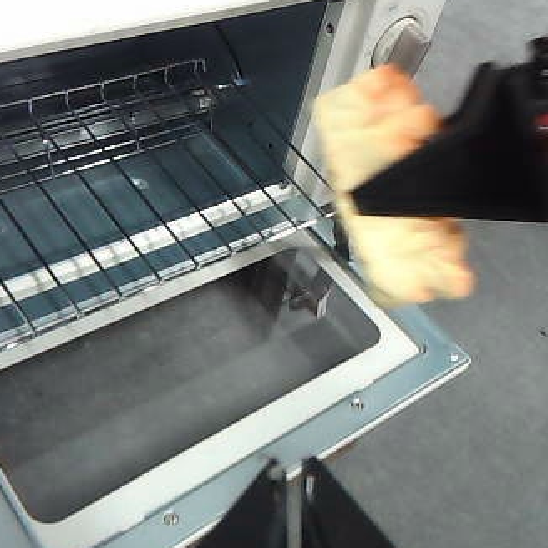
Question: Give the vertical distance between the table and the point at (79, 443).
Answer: Its height is 0.0 cm.

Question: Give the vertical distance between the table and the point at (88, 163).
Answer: It's 4.6 cm up.

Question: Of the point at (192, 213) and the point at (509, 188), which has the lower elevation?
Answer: It's the point at (192, 213).

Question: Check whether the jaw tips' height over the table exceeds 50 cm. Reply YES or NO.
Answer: NO

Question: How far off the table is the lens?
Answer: The camera is at 37.7 cm.

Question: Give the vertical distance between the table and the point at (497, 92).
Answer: Its height is 23.0 cm.

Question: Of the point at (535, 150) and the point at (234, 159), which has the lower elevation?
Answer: The point at (234, 159) is lower.

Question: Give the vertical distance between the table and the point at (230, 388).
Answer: Its height is 0.0 cm.

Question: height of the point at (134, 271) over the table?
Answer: It's 3.7 cm up.

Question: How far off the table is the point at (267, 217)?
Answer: Its height is 3.7 cm.

